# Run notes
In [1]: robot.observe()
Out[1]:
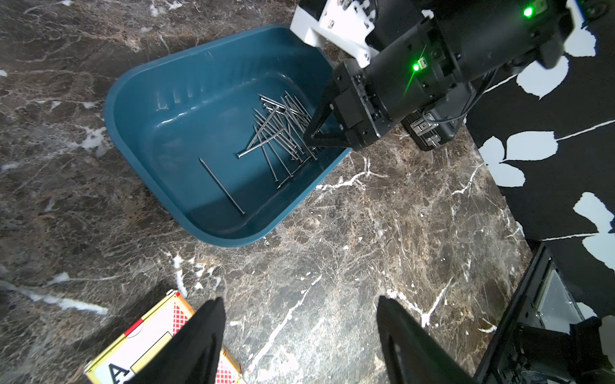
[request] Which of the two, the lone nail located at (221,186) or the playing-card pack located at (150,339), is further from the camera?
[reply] the lone nail
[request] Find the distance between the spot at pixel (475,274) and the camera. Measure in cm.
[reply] 40 cm
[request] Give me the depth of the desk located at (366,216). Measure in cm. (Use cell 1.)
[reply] 32 cm
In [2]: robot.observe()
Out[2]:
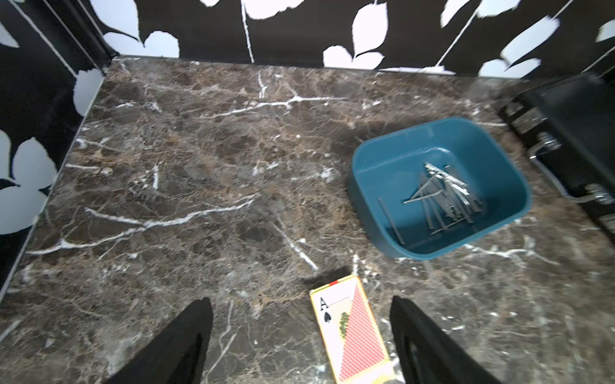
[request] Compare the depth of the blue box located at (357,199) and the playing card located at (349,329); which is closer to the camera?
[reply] the playing card
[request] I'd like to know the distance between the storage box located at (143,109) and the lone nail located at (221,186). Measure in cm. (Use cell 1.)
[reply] 9 cm
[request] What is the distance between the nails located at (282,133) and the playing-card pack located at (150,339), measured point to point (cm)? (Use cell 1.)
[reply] 24 cm
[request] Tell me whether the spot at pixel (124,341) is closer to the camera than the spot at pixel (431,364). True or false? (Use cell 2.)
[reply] false
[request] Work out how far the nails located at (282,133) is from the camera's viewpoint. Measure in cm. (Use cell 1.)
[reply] 29 cm
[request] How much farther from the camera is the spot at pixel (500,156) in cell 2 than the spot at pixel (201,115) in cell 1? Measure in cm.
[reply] 8 cm
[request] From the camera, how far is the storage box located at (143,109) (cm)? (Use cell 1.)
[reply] 20 cm
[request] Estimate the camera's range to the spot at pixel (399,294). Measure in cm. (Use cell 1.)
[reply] 31 cm
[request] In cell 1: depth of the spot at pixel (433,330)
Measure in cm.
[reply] 32 cm
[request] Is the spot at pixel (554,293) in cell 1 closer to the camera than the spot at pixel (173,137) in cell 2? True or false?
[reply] false
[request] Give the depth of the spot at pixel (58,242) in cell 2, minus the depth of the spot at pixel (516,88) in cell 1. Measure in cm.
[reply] -24 cm
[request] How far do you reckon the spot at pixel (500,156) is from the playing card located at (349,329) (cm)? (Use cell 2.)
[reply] 33 cm
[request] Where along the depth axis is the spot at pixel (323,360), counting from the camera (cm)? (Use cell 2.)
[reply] 25 cm
